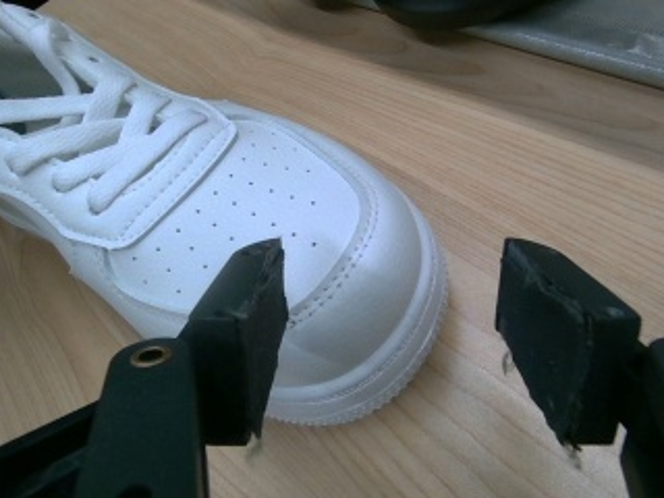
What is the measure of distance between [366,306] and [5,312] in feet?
0.701

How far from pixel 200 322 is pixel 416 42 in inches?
9.11

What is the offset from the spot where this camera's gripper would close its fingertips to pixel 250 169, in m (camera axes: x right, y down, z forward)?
(-0.038, -0.029, 0.020)

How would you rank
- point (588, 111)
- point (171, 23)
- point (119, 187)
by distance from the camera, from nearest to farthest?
1. point (119, 187)
2. point (588, 111)
3. point (171, 23)

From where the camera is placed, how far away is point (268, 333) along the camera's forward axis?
0.083 metres

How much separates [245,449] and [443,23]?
210 millimetres

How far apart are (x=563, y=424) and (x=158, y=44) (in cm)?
37.3

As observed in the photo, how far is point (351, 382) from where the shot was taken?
12.9cm

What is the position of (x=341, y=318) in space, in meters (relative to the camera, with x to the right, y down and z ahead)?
(0.002, 0.016, 0.107)

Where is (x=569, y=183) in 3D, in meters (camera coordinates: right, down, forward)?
(0.094, -0.026, 0.173)

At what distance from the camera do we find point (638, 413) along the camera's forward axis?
2.58 inches

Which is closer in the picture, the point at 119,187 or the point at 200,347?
the point at 200,347

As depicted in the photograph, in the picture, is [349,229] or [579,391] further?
[349,229]

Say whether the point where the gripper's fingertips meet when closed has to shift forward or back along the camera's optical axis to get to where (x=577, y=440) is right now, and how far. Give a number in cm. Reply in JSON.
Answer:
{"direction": "back", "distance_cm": 3.9}

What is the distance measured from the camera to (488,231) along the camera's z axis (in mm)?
173

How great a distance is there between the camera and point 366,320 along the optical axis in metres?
0.122

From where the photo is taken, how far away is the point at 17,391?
0.205m

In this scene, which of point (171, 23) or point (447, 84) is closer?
point (447, 84)

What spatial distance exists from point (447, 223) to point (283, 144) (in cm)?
7.8

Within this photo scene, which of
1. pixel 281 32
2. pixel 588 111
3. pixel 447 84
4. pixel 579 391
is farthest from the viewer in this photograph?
pixel 281 32

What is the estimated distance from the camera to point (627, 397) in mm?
68

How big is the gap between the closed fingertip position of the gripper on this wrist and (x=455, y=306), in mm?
59

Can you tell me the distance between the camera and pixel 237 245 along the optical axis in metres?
0.118

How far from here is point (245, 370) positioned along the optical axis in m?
0.072

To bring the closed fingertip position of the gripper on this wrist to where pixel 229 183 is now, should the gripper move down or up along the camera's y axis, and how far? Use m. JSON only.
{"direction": "up", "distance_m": 0.025}

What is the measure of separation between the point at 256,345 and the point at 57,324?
0.188 m

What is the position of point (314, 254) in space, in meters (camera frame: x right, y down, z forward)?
(-0.004, 0.001, 0.108)
